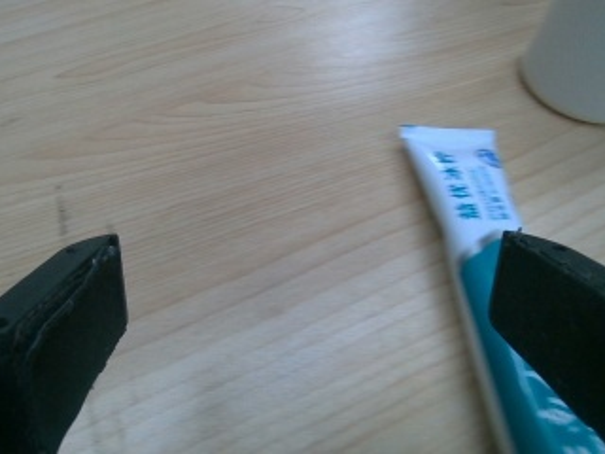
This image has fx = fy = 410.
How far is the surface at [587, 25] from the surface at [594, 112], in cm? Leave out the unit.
4.3
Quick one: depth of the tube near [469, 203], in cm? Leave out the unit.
17.1
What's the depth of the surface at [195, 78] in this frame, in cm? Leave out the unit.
23.0
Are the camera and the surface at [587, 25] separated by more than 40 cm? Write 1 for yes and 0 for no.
0
